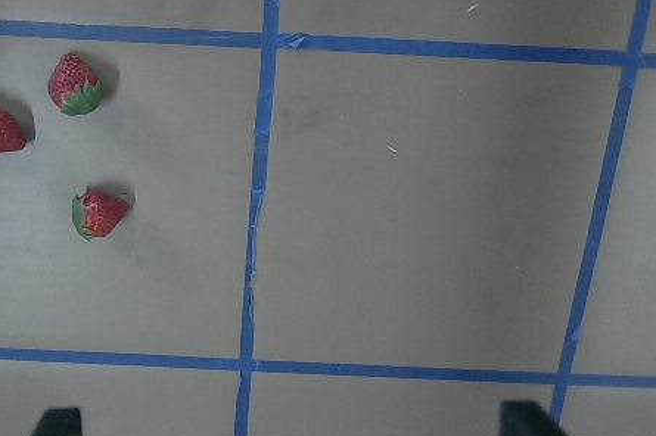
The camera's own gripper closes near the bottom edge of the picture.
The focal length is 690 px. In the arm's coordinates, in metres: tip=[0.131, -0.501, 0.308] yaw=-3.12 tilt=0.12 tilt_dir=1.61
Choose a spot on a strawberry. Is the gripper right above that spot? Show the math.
Strawberry: pixel (74, 83)
Spot straight below the gripper: (255, 160)
Offset right in the picture ~ -0.111 m
Offset up in the picture ~ 0.057 m
Picture right, in the arm's axes = (cos(yaw), sin(yaw)) = (cos(-3.12), sin(-3.12)) = (-1.000, -0.022)
Picture up, in the arm's axes = (-sin(yaw), cos(yaw)) = (0.022, -1.000)
Move = offset right * picture right + offset up * picture up = -0.111 * (-1.000, -0.022) + 0.057 * (0.022, -1.000) = (0.112, -0.055) m
Target = tip + move = (0.131, -0.501) + (0.112, -0.055) = (0.243, -0.556) m
Distance to move = sqrt(0.112**2 + (-0.055)**2) = 0.125 m
Lined up (within 0.02 m)? 0.125 >= 0.02, so no
